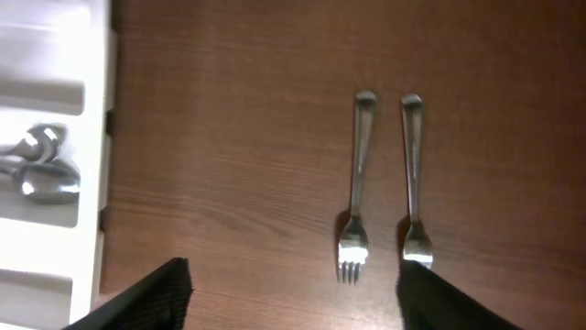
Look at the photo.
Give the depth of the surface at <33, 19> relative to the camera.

300 millimetres

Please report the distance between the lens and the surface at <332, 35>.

282 millimetres

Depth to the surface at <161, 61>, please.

301 millimetres

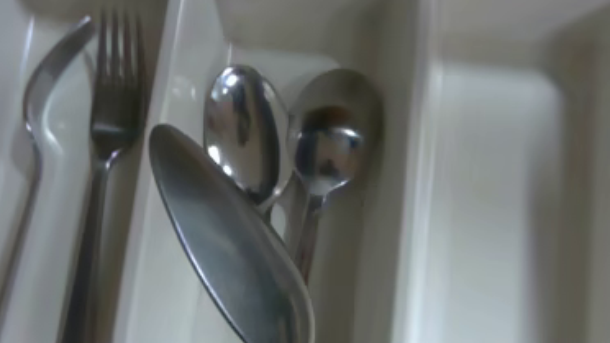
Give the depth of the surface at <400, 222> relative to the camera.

203 millimetres

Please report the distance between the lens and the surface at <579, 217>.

241 millimetres

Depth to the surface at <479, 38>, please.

263 millimetres

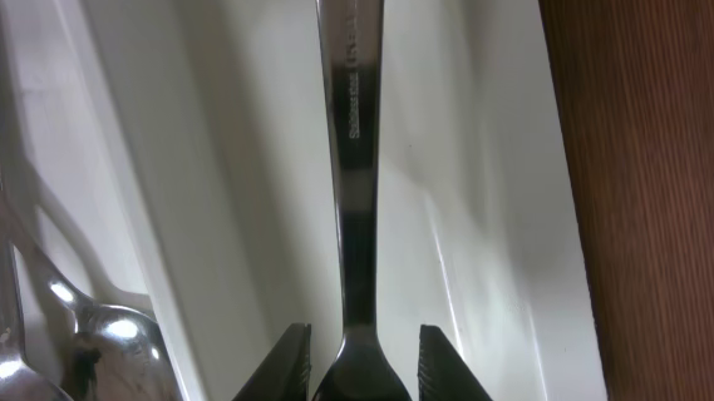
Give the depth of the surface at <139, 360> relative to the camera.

145 millimetres

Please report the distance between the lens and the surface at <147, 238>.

147 millimetres

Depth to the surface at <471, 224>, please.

139 millimetres

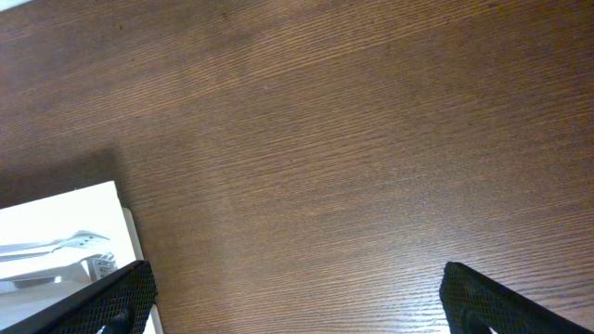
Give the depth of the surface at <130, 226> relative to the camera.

301 millimetres

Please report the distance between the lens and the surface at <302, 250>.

292 millimetres

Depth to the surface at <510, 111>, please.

263 millimetres

